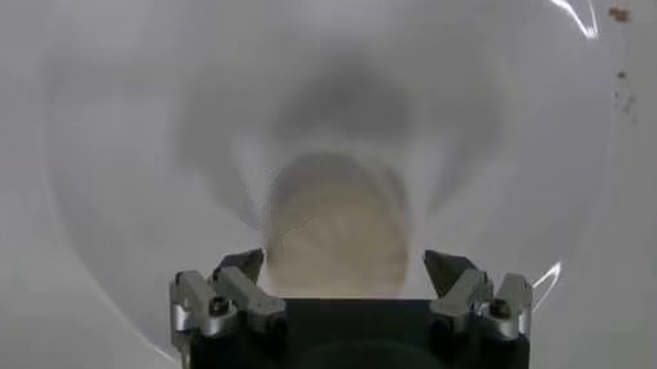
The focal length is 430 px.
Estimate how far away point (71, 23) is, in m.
0.216
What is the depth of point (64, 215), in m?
0.234
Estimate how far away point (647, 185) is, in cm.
28.1
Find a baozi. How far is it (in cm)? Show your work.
Position in the image: (338, 229)
Opposite edges: (268, 233), (404, 233)
Size in pixels = 404 - 268 = 136 px
Physical size ≈ 8.2 cm
Distance = focal length * physical size / size in pixels = 430 * 8.2 / 136 = 25.9 cm
